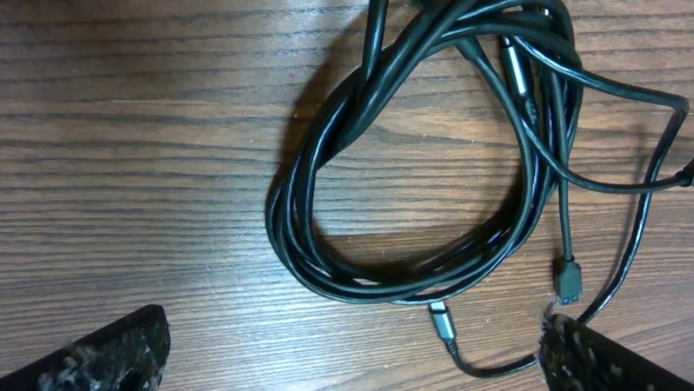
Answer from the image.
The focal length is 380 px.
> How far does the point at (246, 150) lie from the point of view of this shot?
15.0cm or so.
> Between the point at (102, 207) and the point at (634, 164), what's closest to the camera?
That's the point at (102, 207).
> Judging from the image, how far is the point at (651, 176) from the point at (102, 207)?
It's about 26.1cm.
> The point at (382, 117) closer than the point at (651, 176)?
Yep
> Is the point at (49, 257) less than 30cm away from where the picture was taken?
Yep
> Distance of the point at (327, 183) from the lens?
Close to 16.5cm.
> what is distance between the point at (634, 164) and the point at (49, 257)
About 27.8cm apart.
